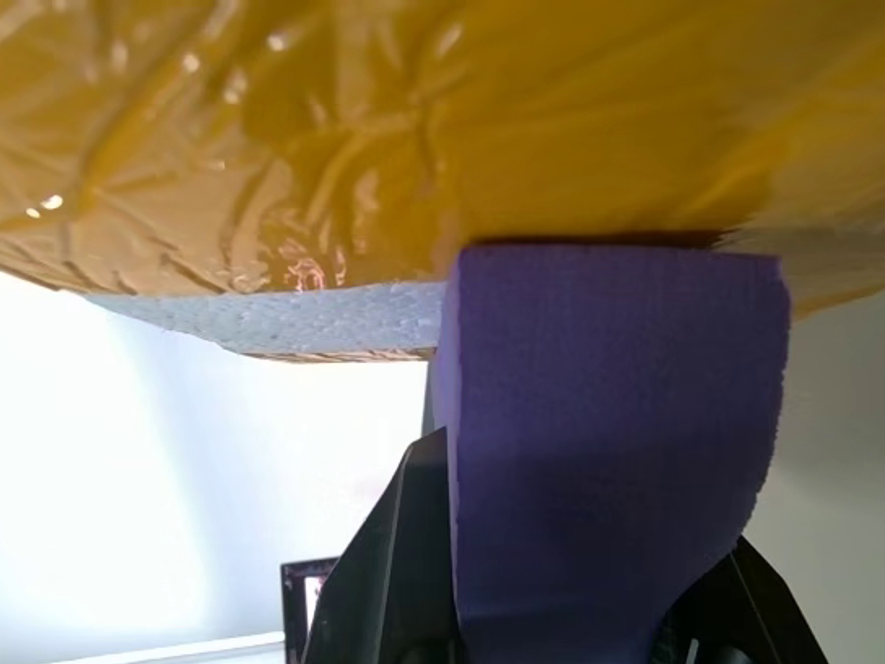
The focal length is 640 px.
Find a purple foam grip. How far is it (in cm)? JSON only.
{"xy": [609, 458], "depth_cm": 5.7}
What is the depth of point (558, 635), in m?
0.065
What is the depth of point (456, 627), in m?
0.061
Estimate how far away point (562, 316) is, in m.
0.054
